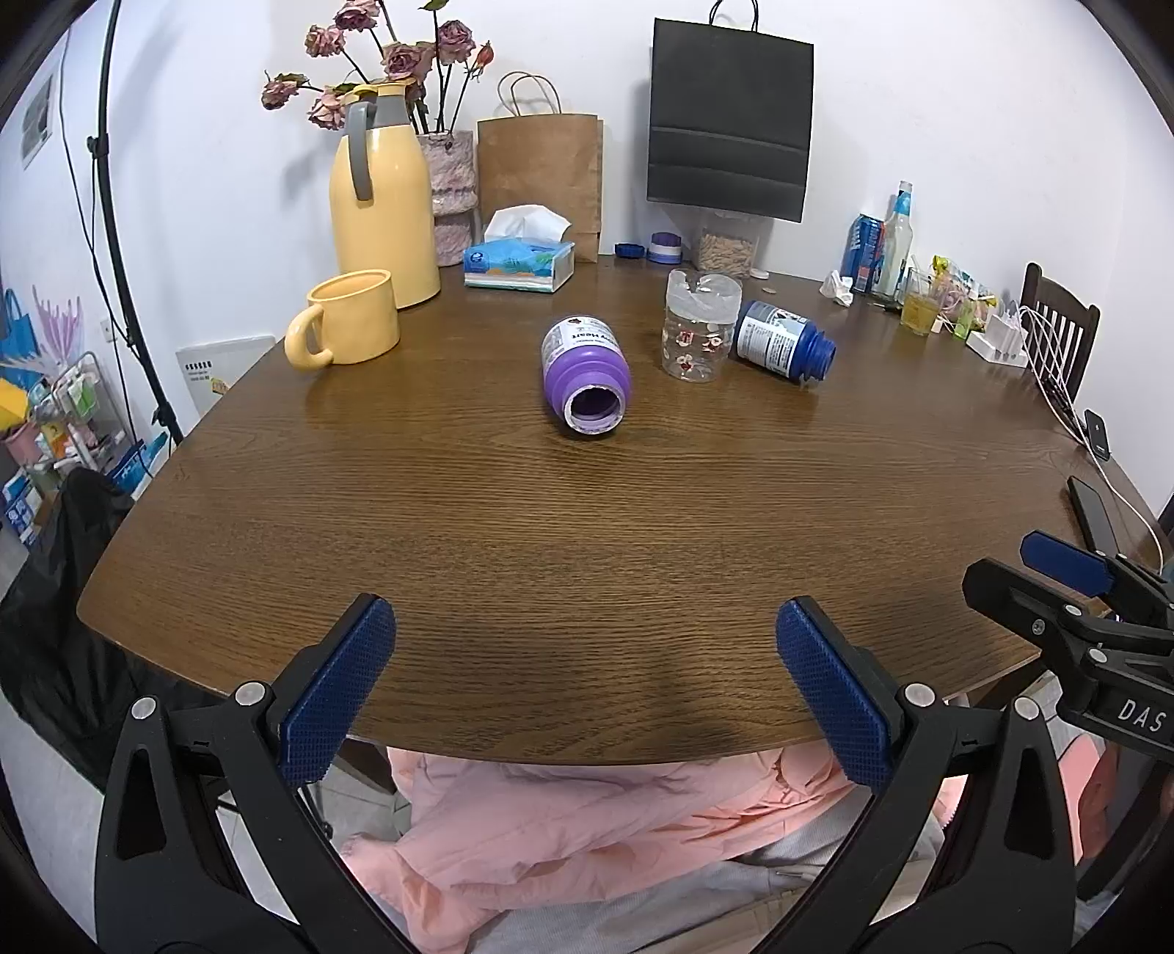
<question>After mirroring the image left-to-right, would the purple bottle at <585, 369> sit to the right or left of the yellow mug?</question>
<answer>Left</answer>
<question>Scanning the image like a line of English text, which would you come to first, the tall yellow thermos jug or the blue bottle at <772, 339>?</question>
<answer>The tall yellow thermos jug</answer>
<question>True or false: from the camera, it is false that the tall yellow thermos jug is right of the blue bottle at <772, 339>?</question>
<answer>True</answer>
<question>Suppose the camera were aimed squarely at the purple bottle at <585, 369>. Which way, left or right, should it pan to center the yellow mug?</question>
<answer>Left</answer>
